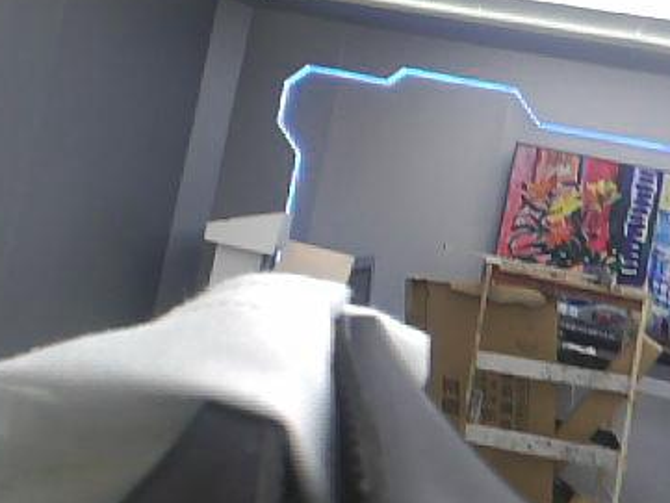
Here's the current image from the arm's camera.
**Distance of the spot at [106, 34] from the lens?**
4.695 meters

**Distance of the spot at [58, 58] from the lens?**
4.252 meters

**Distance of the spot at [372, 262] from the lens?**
5.717 meters

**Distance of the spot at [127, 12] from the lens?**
4.881 meters

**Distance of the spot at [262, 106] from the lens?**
6.210 meters

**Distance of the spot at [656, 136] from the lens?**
5.736 meters

